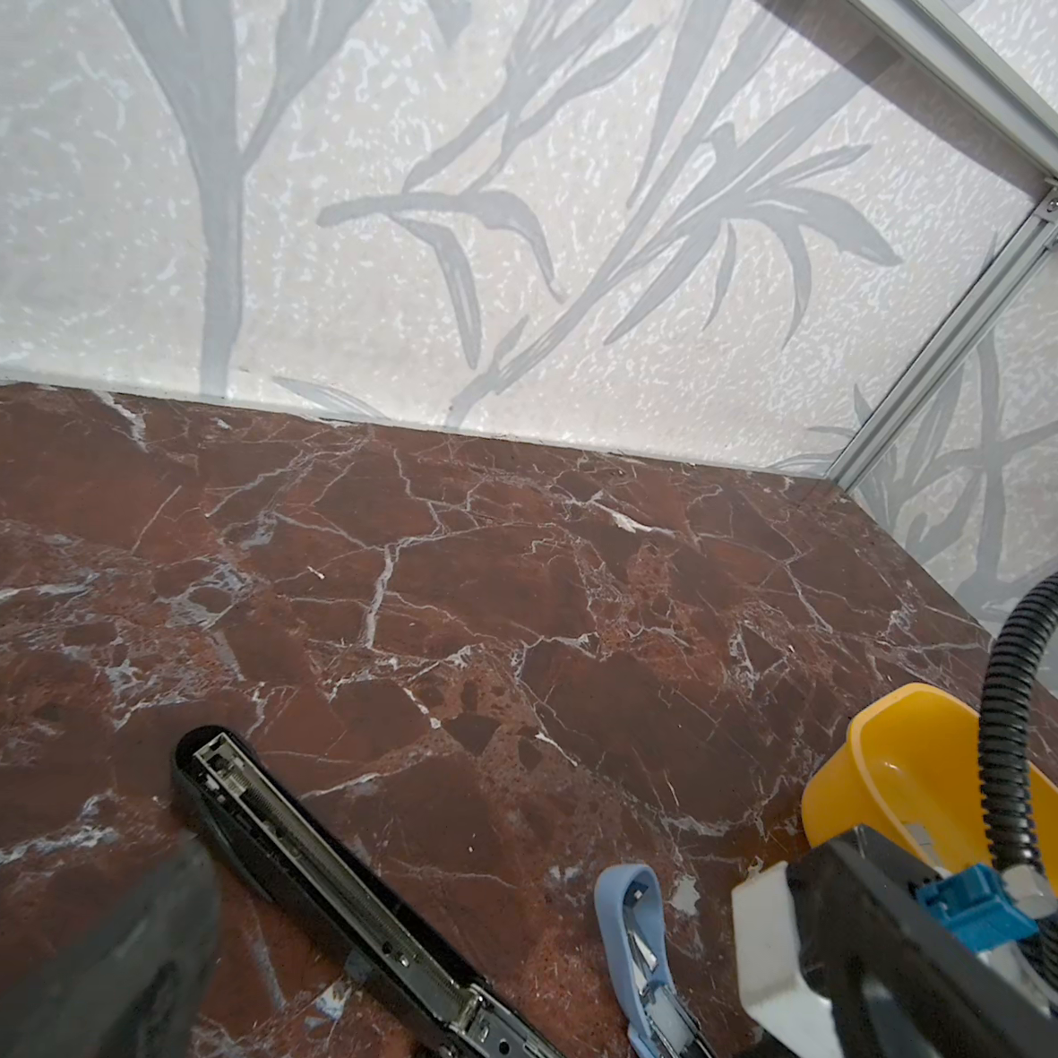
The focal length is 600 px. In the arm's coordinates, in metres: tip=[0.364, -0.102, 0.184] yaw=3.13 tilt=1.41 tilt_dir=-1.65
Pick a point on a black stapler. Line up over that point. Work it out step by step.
Black stapler: at (324, 865)
Going straight down, the gripper lands: below the picture
Gap right in the picture ~ -0.017 m
Gap up in the picture ~ 0.069 m
Picture right, in the arm's axes = (cos(yaw), sin(yaw)) = (cos(3.13), sin(3.13)) = (-1.000, 0.012)
Picture up, in the arm's axes = (-sin(yaw), cos(yaw)) = (-0.012, -1.000)
Move = gap right * picture right + gap up * picture up = -0.017 * (-1.000, 0.012) + 0.069 * (-0.012, -1.000) = (0.016, -0.069) m
New position = tip + move = (0.364, -0.102) + (0.016, -0.069) = (0.380, -0.171) m
Distance to move = sqrt(0.016**2 + (-0.069)**2) = 0.071 m
Already lined up (within 0.02 m)? 0.071 >= 0.02, so no
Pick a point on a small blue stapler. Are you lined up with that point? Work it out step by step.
Small blue stapler: at (633, 921)
Going straight down, the gripper lands: below the picture
Gap right in the picture ~ 0.122 m
Gap up in the picture ~ 0.075 m
Picture right, in the arm's axes = (cos(yaw), sin(yaw)) = (cos(3.13), sin(3.13)) = (-1.000, 0.012)
Picture up, in the arm's axes = (-sin(yaw), cos(yaw)) = (-0.012, -1.000)
Move = gap right * picture right + gap up * picture up = 0.122 * (-1.000, 0.012) + 0.075 * (-0.012, -1.000) = (-0.123, -0.074) m
New position = tip + move = (0.364, -0.102) + (-0.123, -0.074) = (0.241, -0.176) m
Distance to move = sqrt((-0.123)**2 + (-0.074)**2) = 0.144 m
Lined up (within 0.02 m)? 0.144 >= 0.02, so no
